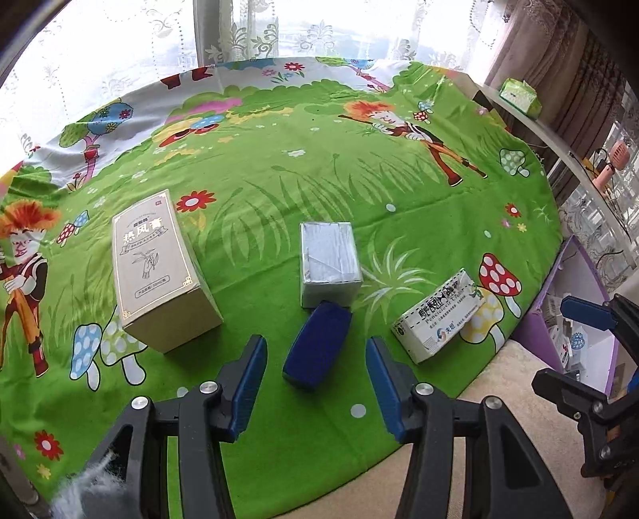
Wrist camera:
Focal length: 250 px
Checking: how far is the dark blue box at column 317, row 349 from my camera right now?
approximately 127 mm
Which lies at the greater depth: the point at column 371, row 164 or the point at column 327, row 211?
the point at column 371, row 164
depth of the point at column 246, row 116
approximately 313 mm
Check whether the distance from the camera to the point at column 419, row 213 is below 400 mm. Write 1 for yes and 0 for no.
1
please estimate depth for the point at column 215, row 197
approximately 216 mm
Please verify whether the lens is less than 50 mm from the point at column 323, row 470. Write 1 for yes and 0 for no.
0
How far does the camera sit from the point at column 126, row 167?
approximately 247 mm
